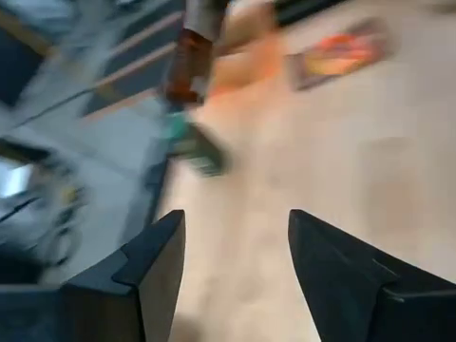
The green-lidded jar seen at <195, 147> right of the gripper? no
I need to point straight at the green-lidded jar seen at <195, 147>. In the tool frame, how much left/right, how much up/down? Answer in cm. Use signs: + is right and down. [-2.7, 5.4]
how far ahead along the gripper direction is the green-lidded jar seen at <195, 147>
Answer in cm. 30.8
